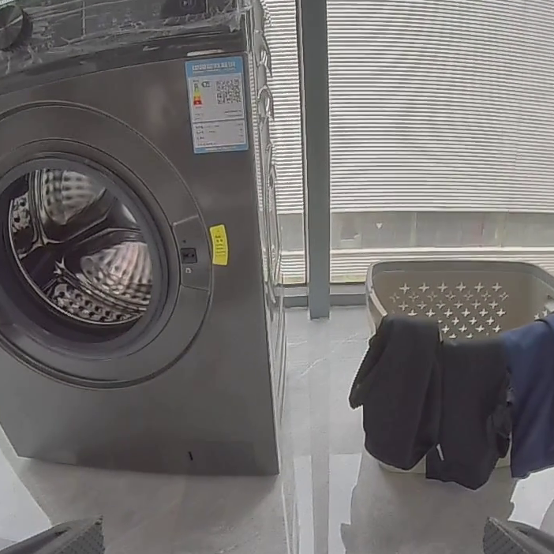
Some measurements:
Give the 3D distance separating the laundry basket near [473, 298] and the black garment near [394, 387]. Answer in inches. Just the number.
14.3
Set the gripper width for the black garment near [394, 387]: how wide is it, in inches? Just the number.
5.5
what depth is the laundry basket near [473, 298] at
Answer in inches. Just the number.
32.4
